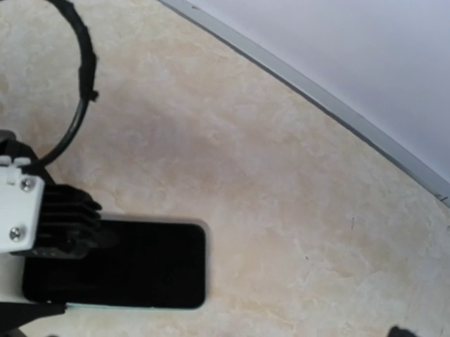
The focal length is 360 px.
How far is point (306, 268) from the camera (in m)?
0.302
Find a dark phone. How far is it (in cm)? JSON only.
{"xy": [155, 267], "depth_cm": 28.0}
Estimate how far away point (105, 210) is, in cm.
29.7
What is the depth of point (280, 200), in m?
0.324
